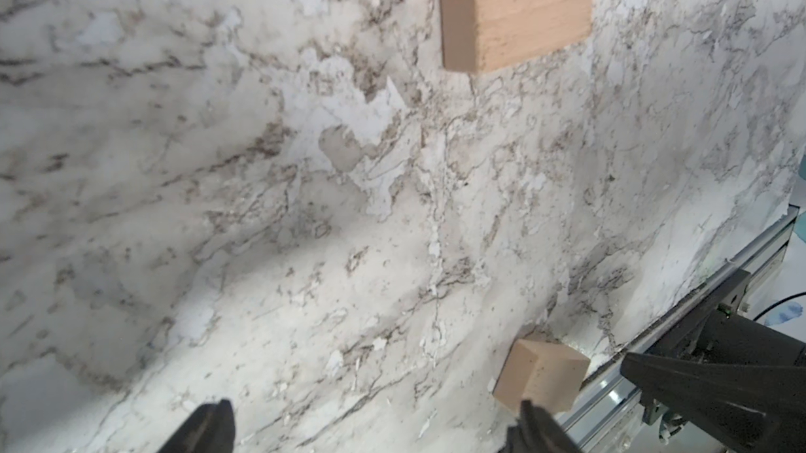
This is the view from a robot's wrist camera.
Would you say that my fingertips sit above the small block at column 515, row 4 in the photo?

no

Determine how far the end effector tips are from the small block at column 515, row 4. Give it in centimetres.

11.2

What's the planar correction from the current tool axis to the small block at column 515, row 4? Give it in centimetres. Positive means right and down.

(4.4, -7.1)

